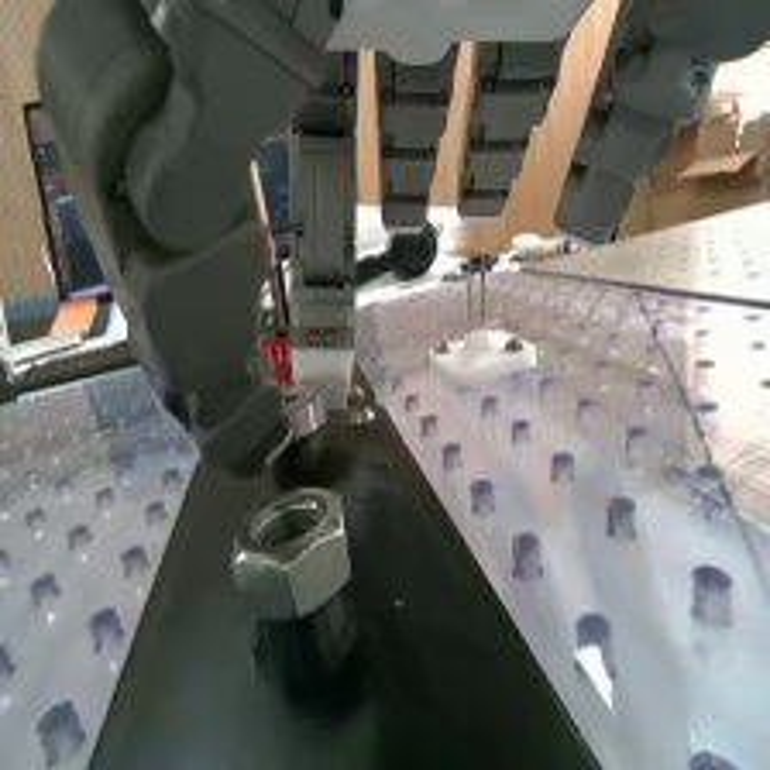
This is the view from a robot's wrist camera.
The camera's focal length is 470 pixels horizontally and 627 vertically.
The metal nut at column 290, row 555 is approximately 17 millimeters in width.
